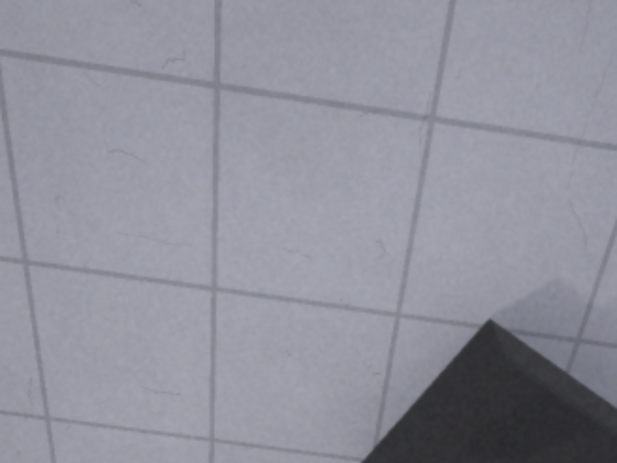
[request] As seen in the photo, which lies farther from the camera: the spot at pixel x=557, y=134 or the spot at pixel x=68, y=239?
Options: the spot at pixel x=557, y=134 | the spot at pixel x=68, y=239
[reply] the spot at pixel x=68, y=239
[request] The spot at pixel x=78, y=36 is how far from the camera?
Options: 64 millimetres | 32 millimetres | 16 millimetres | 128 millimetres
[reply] 128 millimetres
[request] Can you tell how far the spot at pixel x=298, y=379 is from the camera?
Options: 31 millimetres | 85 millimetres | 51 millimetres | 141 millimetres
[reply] 141 millimetres
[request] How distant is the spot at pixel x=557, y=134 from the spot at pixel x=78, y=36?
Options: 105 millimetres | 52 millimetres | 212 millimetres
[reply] 105 millimetres
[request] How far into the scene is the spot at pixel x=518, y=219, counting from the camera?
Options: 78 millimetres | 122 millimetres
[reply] 122 millimetres
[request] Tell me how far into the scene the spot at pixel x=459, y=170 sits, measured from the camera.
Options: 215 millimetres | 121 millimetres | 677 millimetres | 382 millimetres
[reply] 121 millimetres
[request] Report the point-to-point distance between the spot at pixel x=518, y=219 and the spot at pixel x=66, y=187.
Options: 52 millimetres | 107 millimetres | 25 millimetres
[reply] 107 millimetres
